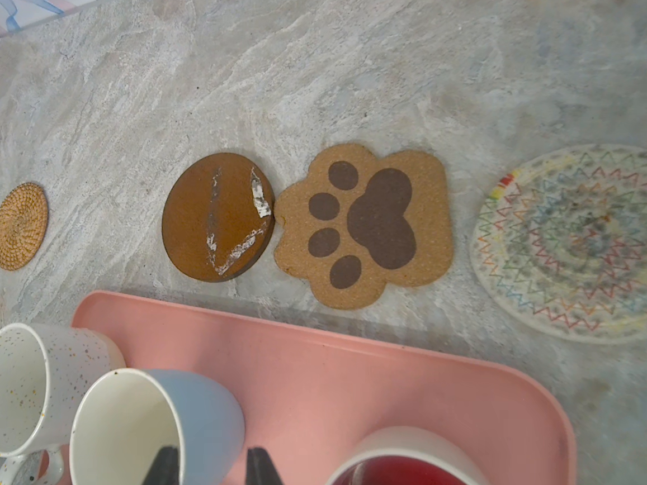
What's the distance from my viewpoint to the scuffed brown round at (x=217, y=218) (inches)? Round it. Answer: 13 inches.
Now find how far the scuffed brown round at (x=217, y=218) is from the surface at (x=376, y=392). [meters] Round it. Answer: 0.18 meters.
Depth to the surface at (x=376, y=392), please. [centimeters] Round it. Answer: 27 centimeters.
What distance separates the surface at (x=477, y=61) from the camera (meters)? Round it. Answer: 0.31 meters.
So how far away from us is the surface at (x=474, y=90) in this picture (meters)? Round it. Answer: 0.31 meters.
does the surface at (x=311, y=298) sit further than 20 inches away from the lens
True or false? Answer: False.
